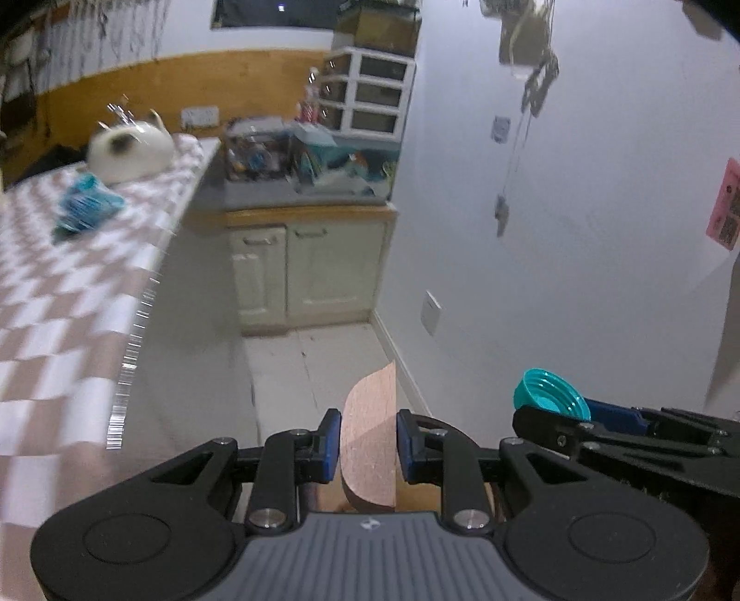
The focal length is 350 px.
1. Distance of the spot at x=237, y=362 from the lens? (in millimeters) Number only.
800
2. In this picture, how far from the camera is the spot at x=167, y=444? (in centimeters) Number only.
21.4
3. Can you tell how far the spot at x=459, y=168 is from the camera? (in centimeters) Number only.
76.1
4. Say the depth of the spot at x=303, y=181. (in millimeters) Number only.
1034
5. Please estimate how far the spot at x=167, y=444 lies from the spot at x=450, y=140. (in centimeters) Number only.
88.6
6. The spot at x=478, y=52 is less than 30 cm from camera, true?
Nope
